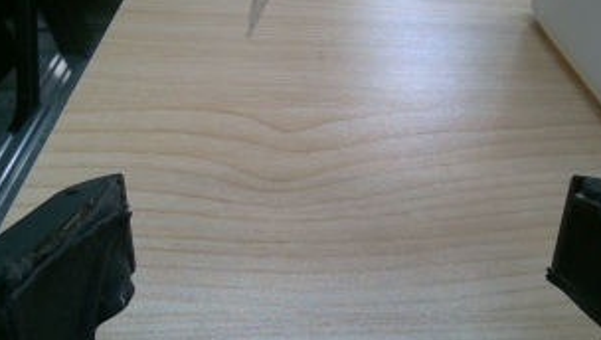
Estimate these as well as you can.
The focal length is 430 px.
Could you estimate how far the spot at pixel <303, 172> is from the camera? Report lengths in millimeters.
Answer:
about 153 millimeters
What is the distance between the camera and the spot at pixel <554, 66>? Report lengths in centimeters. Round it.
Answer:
about 20 centimeters
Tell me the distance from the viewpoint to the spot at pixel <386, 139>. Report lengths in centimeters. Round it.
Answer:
about 17 centimeters
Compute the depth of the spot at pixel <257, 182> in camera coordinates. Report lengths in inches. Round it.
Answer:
about 6 inches
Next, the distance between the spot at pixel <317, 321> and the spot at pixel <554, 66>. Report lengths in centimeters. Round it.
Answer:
about 17 centimeters
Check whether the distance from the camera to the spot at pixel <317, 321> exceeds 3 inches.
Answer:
yes
